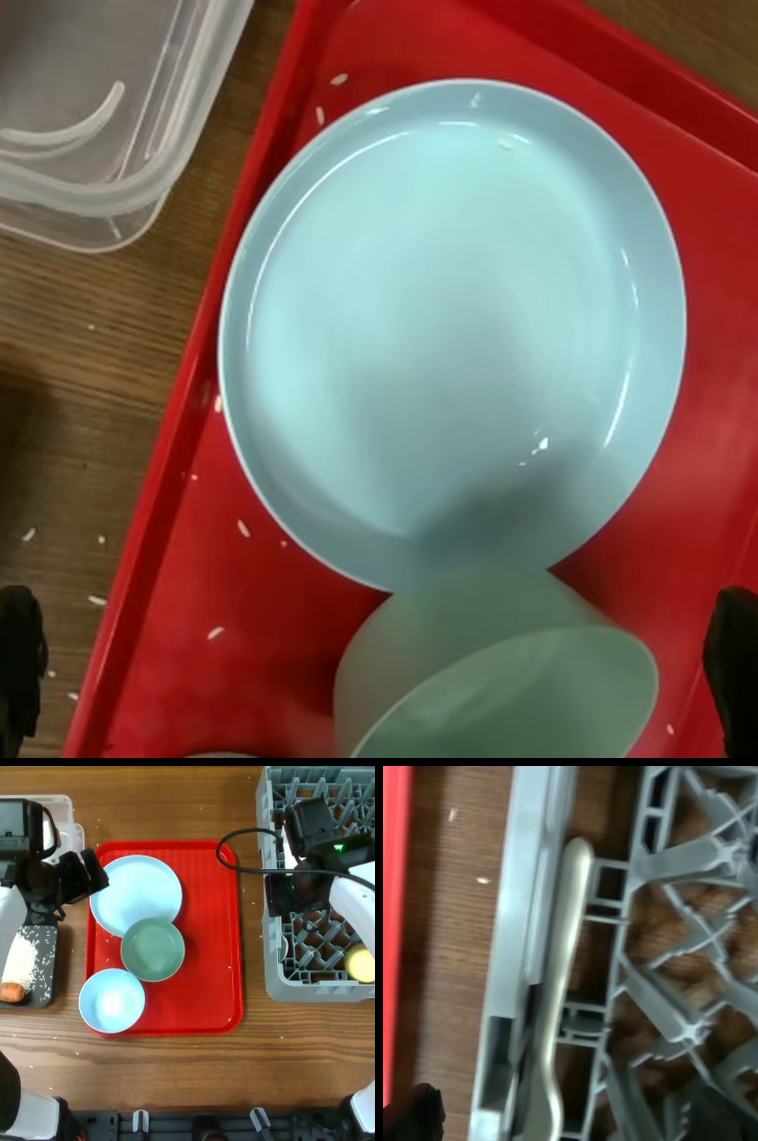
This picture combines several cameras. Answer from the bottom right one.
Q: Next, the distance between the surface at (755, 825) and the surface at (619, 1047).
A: Around 130 mm.
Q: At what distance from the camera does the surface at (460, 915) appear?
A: The camera is 206 mm from the surface at (460, 915).
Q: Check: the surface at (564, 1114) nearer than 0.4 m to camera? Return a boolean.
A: True
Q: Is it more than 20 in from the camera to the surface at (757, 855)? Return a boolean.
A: False
